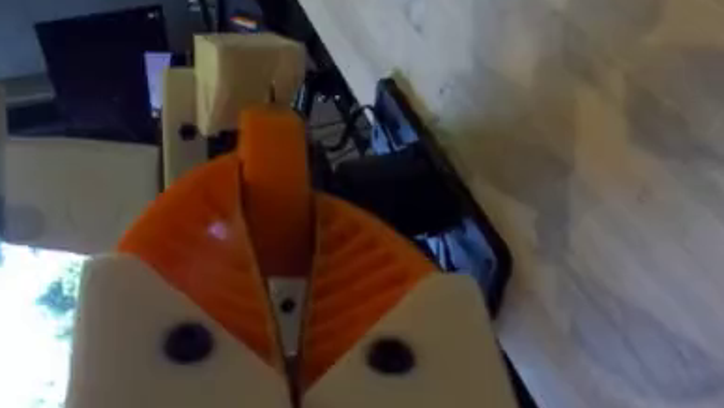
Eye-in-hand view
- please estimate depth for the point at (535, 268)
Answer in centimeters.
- 39.9 centimeters.
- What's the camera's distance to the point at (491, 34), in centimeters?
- 39.2 centimeters.
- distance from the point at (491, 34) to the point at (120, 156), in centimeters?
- 21.5 centimeters.
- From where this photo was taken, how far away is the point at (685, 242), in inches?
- 11.3 inches.
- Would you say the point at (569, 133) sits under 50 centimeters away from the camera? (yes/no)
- Yes.
